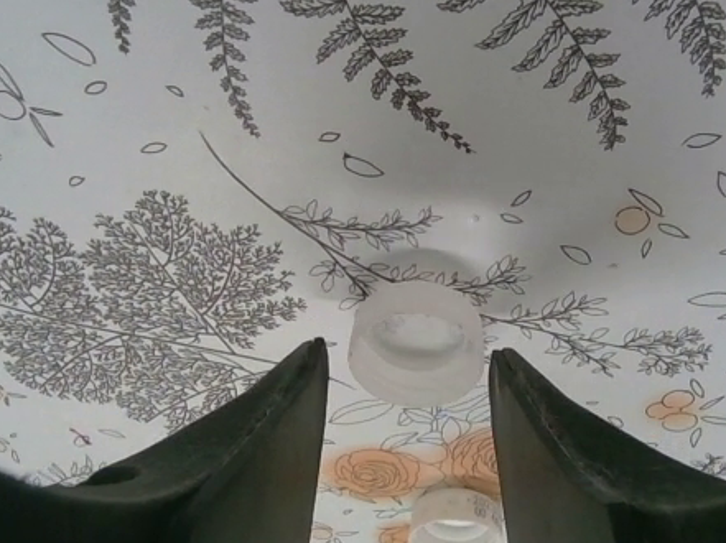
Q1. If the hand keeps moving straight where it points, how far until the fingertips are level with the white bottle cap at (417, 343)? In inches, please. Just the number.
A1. 0.3

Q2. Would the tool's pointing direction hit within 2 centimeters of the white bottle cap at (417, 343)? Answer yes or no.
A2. Yes.

